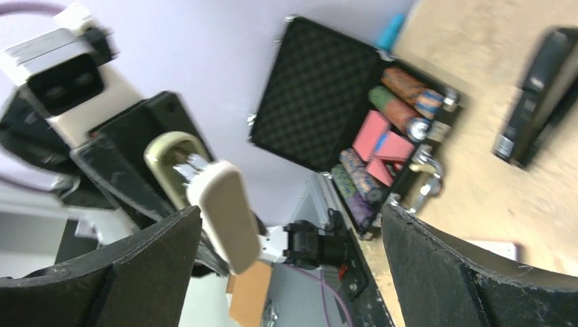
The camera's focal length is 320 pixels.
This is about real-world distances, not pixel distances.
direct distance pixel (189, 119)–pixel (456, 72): 44 centimetres.
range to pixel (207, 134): 80 centimetres.
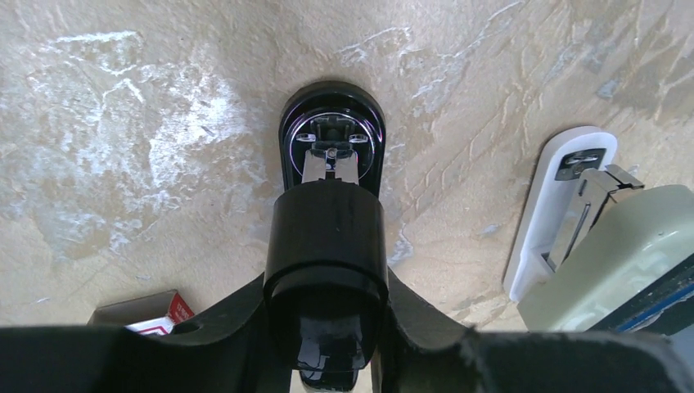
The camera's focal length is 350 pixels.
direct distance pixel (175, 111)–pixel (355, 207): 7 centimetres.
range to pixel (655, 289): 23 centimetres.
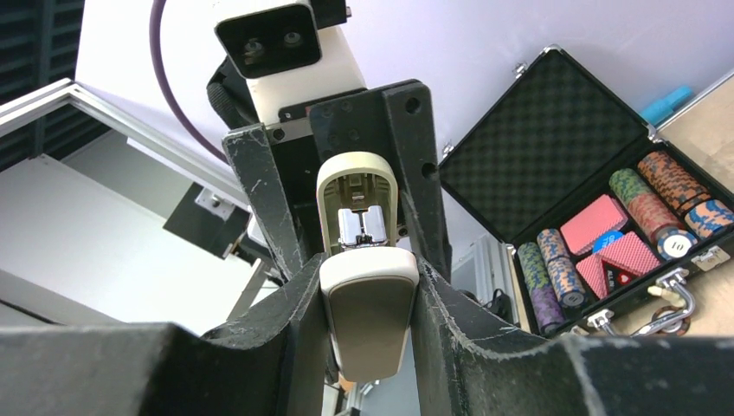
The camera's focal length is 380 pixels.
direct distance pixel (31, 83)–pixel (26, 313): 151 centimetres.
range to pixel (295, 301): 9 centimetres.
